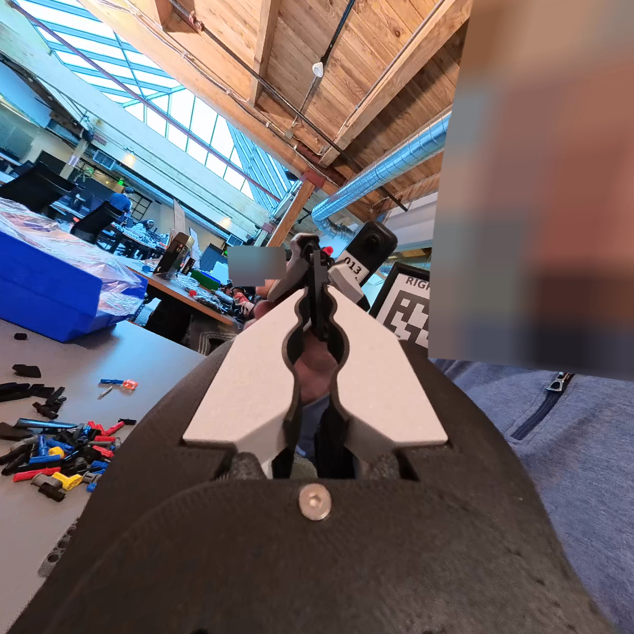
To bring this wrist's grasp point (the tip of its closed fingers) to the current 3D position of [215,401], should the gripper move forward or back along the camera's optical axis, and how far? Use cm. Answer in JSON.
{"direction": "back", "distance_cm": 7.9}

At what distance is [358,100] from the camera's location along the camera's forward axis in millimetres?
3138

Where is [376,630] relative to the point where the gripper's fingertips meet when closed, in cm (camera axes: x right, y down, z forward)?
(0.8, 5.8, -11.5)

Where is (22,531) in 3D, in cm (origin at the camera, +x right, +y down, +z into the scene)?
(-17.1, 12.5, 15.5)

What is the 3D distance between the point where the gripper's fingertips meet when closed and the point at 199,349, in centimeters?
203.9

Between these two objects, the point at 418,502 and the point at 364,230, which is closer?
the point at 418,502

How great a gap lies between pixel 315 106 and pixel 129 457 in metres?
4.486

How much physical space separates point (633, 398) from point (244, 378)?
0.965 feet

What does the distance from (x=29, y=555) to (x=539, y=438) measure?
0.356m

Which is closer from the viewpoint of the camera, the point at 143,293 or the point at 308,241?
the point at 308,241

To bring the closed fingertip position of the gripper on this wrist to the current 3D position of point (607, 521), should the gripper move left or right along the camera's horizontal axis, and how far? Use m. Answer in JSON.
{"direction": "right", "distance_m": 0.182}

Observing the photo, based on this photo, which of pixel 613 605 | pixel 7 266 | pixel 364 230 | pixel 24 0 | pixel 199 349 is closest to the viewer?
pixel 613 605

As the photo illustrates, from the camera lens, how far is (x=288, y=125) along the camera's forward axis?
3986mm

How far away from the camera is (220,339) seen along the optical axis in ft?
6.573

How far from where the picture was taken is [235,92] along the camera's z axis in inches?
146.38

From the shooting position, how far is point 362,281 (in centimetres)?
31.4

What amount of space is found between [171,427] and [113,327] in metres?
0.556

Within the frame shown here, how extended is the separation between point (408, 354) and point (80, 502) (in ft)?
0.813

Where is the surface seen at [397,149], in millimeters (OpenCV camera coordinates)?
(725, -1507, 2397)

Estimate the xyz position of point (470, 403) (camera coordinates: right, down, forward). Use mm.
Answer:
(42, 23, 72)

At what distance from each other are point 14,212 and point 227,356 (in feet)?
1.953

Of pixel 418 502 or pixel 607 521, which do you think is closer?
pixel 418 502

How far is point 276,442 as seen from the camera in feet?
0.231

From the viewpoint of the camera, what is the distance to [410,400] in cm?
7.3

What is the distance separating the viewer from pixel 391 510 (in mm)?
48

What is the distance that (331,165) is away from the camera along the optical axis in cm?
427.7

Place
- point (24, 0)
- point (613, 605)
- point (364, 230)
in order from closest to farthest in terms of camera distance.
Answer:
point (613, 605)
point (364, 230)
point (24, 0)
